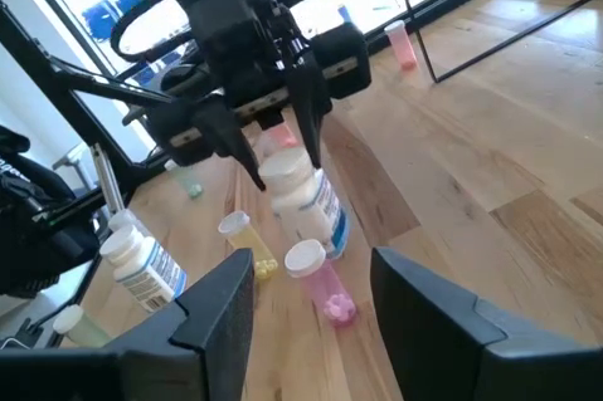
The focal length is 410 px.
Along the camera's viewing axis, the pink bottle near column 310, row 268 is twenty-five centimetres out.
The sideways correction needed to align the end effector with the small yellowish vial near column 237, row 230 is five centimetres left.
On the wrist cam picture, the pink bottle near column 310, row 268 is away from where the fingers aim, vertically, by eight centimetres down.
